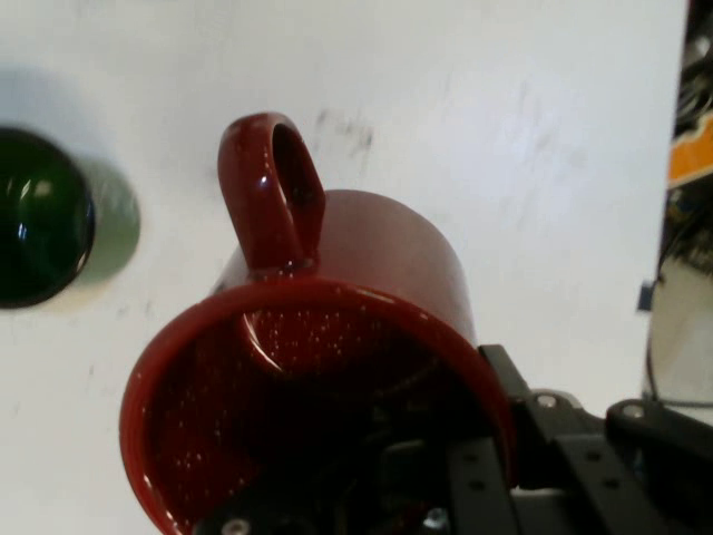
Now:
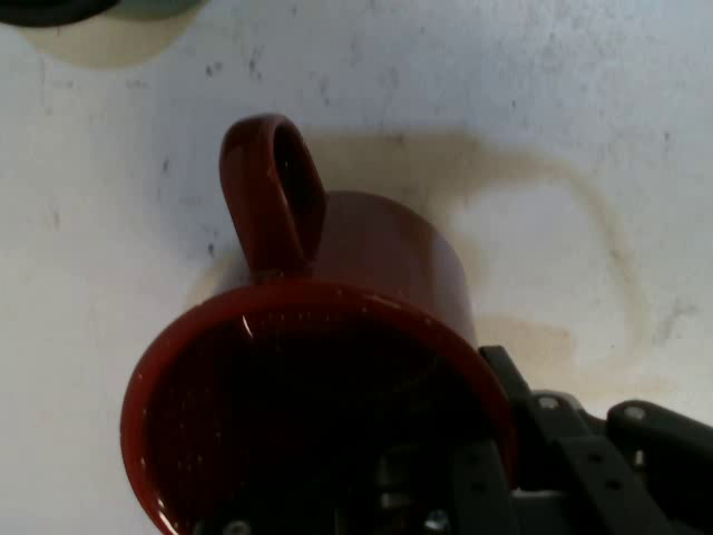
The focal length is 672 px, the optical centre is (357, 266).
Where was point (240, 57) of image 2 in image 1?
[138, 307]
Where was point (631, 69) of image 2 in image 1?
hidden
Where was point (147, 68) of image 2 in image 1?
[79, 316]
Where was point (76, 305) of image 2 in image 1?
[23, 478]
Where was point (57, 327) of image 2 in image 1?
[9, 495]
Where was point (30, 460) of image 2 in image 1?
out of view
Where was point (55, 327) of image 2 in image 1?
[8, 495]
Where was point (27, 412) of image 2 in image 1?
out of view
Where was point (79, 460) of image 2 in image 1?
out of view
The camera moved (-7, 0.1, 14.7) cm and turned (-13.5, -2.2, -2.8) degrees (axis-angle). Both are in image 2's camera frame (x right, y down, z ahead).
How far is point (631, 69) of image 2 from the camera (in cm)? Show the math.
Same point in image 1: hidden, so can't triangulate
Depth: about 24.3 cm
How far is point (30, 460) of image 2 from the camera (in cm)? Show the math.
Same point in image 1: out of view, so can't triangulate
Depth: about 31.6 cm
